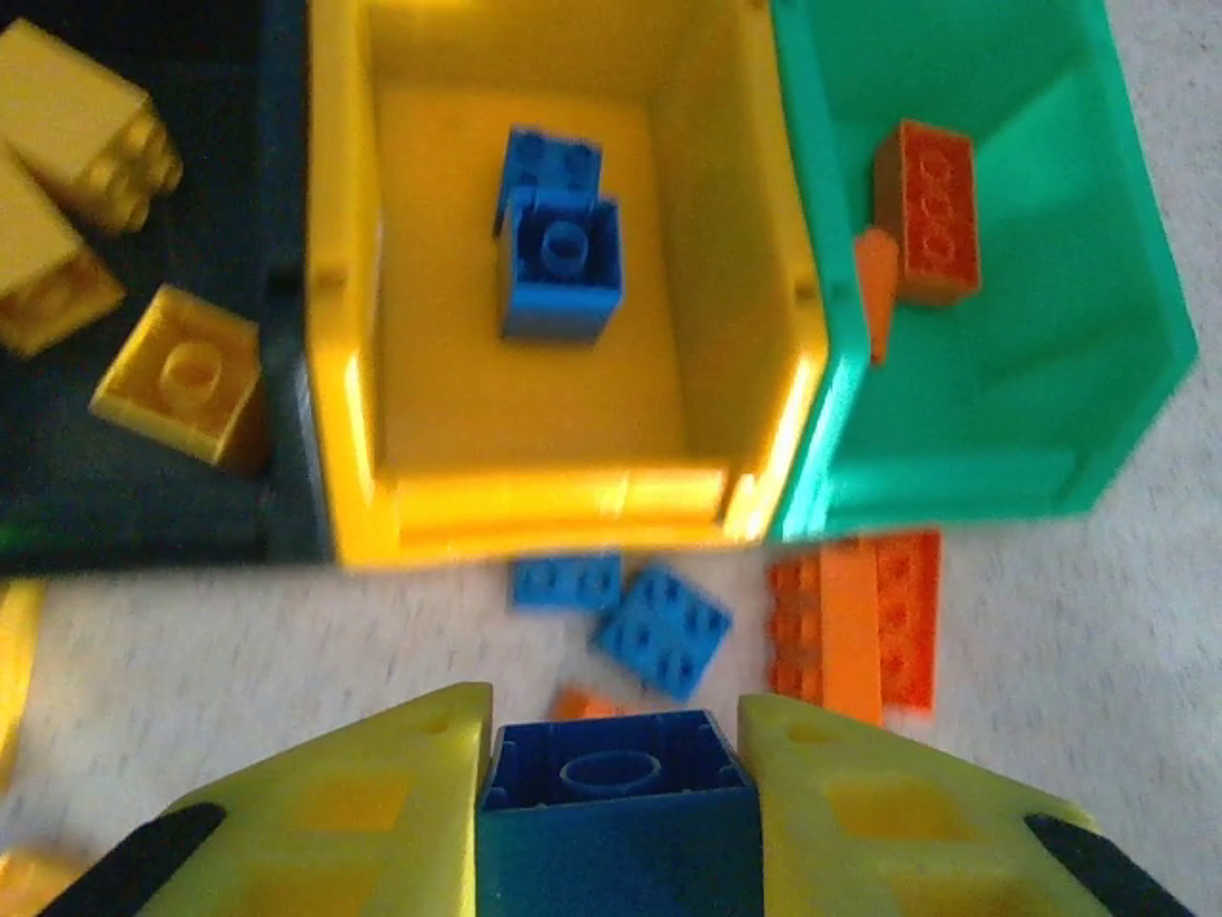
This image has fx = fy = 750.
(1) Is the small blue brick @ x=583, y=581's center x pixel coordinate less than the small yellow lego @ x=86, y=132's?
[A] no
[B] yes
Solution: A
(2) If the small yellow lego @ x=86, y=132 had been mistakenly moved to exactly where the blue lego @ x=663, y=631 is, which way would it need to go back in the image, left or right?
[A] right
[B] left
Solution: B
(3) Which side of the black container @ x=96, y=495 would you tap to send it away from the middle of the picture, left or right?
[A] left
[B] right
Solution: B
